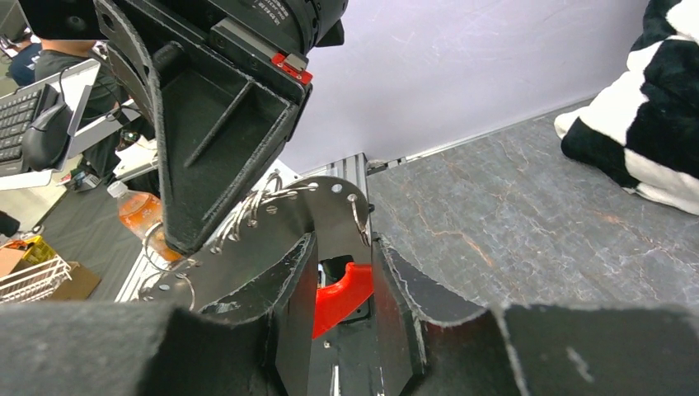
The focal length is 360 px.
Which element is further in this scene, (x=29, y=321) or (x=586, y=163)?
(x=586, y=163)

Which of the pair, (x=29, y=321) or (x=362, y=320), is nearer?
(x=29, y=321)

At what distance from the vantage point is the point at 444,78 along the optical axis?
706mm

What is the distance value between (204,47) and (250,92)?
1.12 inches

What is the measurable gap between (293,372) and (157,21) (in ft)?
0.521

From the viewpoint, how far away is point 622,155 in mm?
450

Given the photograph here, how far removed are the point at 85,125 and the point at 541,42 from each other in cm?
83.7

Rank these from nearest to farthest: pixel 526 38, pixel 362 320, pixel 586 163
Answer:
pixel 362 320 < pixel 586 163 < pixel 526 38

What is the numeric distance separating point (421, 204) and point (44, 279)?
2.655 m

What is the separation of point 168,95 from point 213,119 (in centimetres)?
2.2

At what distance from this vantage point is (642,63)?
43.6cm

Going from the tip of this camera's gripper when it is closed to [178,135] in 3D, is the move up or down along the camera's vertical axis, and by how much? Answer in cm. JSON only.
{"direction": "up", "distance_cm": 4.5}

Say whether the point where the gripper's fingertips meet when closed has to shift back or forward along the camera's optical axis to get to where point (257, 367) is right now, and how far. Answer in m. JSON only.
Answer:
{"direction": "back", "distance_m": 0.093}

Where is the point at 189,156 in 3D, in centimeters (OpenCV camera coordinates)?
(-6.8, -1.9, 15.4)

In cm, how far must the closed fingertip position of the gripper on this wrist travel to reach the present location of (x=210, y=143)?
7.3

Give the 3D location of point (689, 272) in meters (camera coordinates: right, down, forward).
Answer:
(0.380, 0.082, 0.394)

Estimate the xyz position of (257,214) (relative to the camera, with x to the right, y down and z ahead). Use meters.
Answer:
(-0.038, 0.006, 0.150)

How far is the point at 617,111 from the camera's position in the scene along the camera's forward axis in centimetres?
45.0

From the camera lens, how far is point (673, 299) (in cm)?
38.1

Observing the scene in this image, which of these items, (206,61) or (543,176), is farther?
(543,176)

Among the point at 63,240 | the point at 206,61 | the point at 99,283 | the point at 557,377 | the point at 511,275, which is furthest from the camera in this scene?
the point at 63,240

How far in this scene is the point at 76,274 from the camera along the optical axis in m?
2.255

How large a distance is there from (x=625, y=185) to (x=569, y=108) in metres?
0.244

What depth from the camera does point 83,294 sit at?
7.391ft

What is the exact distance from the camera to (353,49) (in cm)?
66.6

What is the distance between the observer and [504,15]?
63.0 centimetres

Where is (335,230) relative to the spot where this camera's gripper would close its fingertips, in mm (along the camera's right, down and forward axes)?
(-4, -3, 11)
